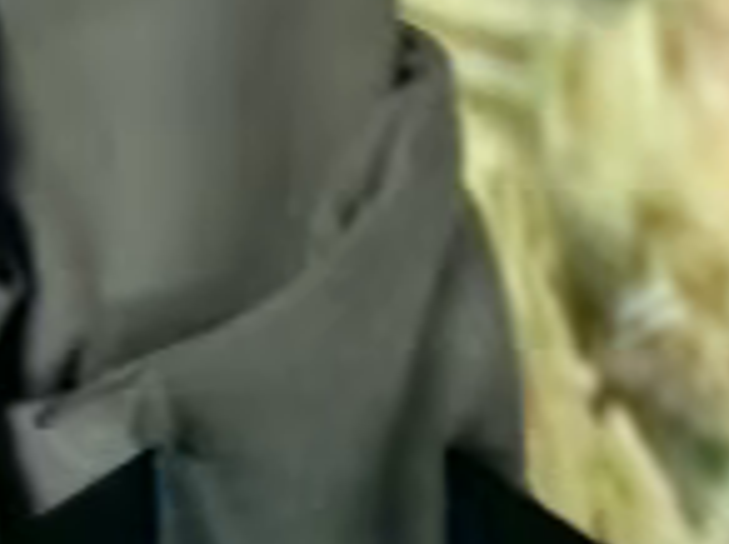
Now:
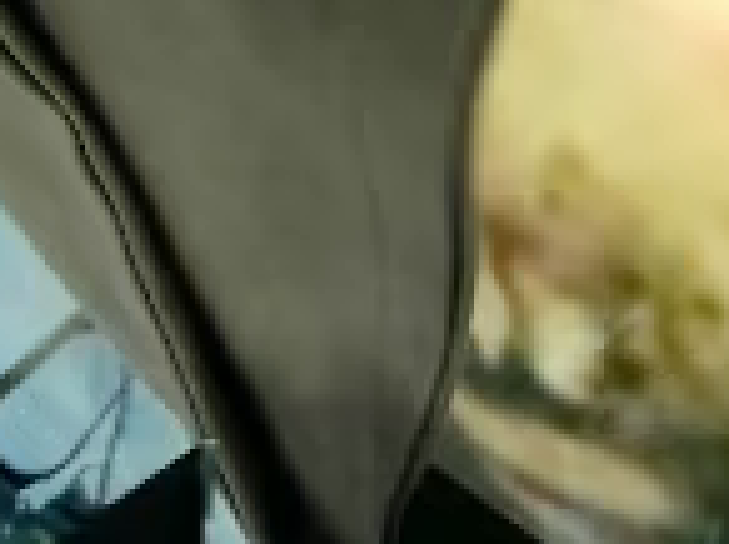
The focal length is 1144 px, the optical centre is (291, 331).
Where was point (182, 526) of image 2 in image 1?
on the gripper
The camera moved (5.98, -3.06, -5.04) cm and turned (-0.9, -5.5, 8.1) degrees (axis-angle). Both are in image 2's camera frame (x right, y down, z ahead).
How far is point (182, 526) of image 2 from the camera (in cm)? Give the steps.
In image 1: it moves with the camera, so can't triangulate
Depth ~ 15.0 cm
